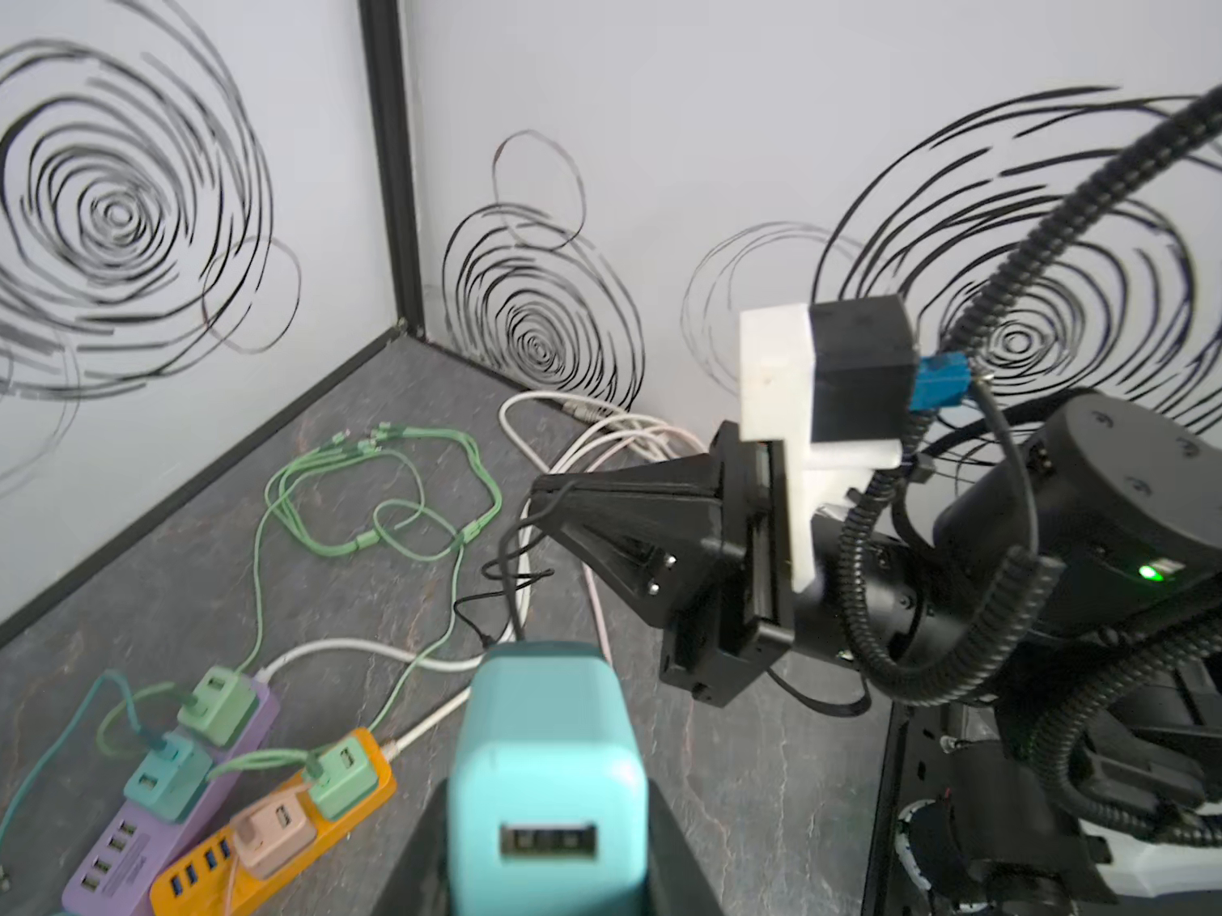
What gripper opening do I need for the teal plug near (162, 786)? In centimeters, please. About 4.2 centimeters.
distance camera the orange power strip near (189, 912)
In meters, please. 0.352 meters.
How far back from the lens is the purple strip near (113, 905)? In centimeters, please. The purple strip near (113, 905) sits about 35.0 centimeters away.
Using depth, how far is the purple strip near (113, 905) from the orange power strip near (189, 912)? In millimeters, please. approx 49 millimeters
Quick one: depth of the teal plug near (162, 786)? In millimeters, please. The camera is 350 millimeters from the teal plug near (162, 786).
